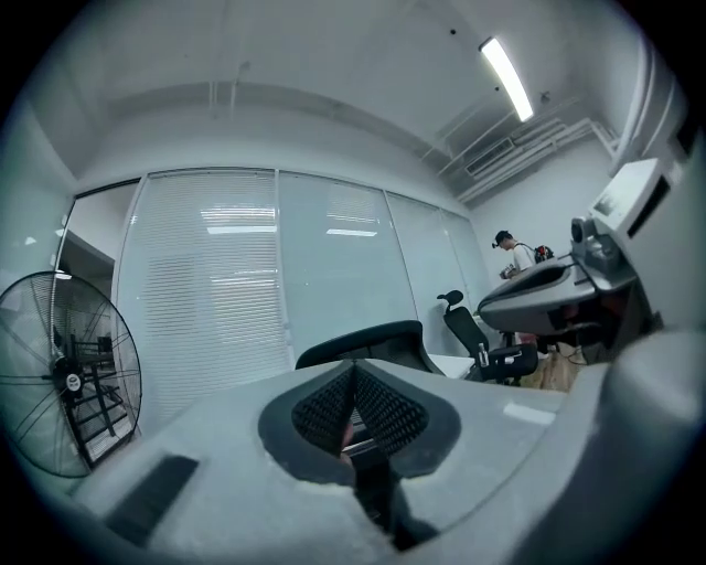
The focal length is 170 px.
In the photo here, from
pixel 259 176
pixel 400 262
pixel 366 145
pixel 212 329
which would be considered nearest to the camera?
pixel 212 329

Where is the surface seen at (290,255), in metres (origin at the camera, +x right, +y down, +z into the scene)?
(-0.360, -0.148, 0.895)

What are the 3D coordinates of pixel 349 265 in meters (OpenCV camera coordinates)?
(-0.036, -0.106, 1.063)

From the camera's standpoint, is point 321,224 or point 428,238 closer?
point 321,224

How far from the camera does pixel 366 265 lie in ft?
3.701

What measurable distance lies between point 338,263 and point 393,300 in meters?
0.477

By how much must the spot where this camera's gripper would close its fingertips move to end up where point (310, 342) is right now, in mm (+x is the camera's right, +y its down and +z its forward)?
(-242, 269, 726)

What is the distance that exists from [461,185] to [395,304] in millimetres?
2585

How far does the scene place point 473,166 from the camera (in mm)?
2002

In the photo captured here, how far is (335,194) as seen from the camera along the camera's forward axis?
114.7 centimetres

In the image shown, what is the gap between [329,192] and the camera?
44.28 inches

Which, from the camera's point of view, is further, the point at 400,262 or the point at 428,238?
the point at 428,238

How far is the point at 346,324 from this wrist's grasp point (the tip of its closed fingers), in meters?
0.876

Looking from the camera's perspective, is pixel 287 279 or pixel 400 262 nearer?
pixel 287 279

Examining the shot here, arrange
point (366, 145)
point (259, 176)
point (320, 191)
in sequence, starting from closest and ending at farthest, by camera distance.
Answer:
point (259, 176) → point (320, 191) → point (366, 145)

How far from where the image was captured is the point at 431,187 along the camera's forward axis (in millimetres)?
1964

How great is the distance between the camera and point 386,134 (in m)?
1.753

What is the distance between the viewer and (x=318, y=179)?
1.107 metres

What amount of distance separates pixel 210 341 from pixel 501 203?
12.426ft

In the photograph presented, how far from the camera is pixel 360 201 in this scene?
1.244 meters

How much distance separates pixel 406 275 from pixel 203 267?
1.329 meters

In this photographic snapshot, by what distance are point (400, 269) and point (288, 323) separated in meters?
0.904

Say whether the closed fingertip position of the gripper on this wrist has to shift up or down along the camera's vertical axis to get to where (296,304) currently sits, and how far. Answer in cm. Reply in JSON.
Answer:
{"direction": "down", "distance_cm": 6.5}

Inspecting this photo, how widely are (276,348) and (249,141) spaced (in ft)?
4.773

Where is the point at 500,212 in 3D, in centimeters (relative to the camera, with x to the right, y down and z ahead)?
(239.1, -114.3, 210.7)

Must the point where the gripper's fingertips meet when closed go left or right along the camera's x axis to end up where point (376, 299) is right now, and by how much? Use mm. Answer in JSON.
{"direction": "right", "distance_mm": 139}

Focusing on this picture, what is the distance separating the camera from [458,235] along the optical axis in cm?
198.7
